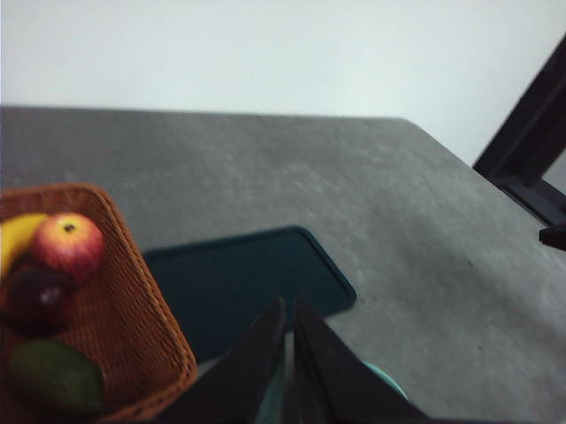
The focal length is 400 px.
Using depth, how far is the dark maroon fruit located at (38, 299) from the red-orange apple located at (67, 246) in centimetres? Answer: 5.8 cm
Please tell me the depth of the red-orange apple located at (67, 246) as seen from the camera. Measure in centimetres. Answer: 39.5 cm
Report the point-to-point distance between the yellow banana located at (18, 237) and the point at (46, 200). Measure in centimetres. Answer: 5.8 cm
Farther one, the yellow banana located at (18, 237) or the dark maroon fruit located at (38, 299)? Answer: The yellow banana
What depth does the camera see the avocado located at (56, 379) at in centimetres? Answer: 32.4 cm
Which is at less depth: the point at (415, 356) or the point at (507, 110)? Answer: The point at (415, 356)
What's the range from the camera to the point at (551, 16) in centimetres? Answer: 117.7 cm
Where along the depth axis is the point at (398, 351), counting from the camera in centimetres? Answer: 52.8 cm
